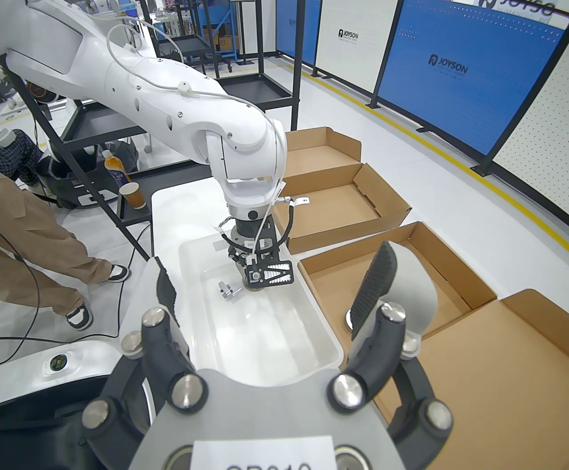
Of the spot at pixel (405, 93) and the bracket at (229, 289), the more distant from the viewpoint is the spot at pixel (405, 93).
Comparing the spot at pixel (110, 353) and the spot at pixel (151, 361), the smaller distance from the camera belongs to the spot at pixel (151, 361).
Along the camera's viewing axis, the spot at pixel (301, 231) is 54.1cm out.
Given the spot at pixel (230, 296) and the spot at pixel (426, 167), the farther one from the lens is the spot at pixel (426, 167).
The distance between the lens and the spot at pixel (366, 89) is 249.5cm.
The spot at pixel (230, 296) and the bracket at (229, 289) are 1.3cm apart.
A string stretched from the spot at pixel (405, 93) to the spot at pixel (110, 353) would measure 292.0cm.
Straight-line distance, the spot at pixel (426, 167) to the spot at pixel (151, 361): 218.3cm.
